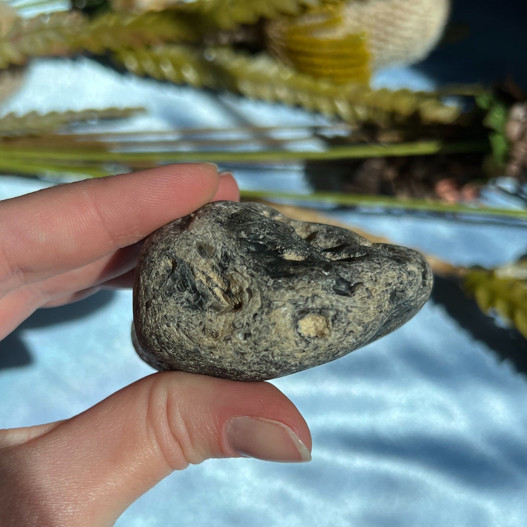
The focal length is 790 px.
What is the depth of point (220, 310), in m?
0.147
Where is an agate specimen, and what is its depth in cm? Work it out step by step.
Location: (267, 292)
Endpoints: (135, 298), (430, 285)
Size in pixels = sqrt((430 - 135)**2 + (298 - 285)**2) = 295 px
Actual size ~ 5.5 cm
Distance = focal length * actual size / size in pixels = 790 * 5.5 / 295 = 14.7 cm
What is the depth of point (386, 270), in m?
0.146
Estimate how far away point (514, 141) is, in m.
0.190
